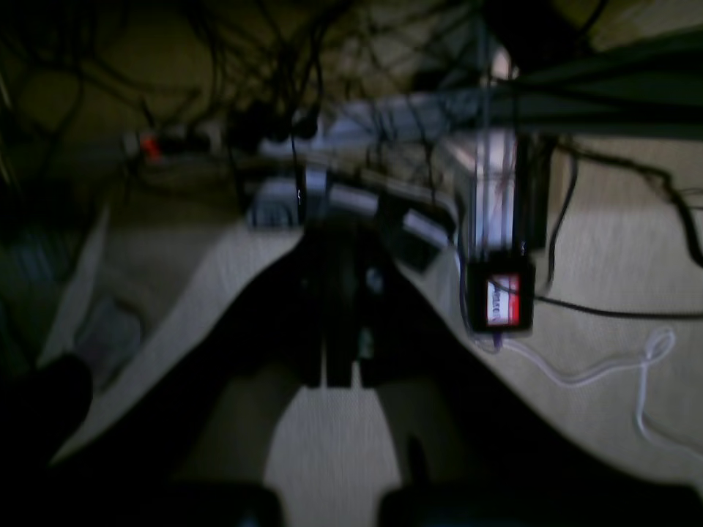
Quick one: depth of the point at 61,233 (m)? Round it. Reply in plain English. Relative to the camera, the point at 61,233 sits at a depth of 0.70 m.
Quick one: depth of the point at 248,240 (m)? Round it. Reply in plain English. Relative to the camera, the point at 248,240 sits at a depth of 0.68 m.
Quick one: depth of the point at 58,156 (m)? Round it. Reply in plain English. Relative to the camera, the point at 58,156 sits at a depth of 0.66 m.
